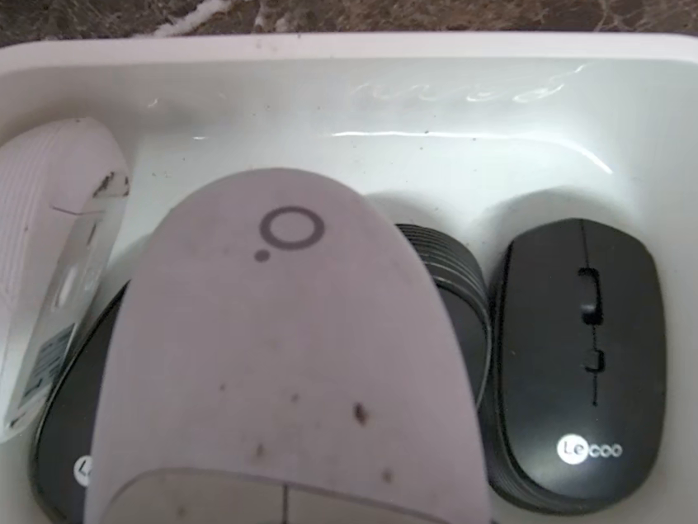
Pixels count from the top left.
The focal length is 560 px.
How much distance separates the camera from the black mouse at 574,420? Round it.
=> 18 cm.
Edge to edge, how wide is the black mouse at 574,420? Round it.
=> 6 cm.
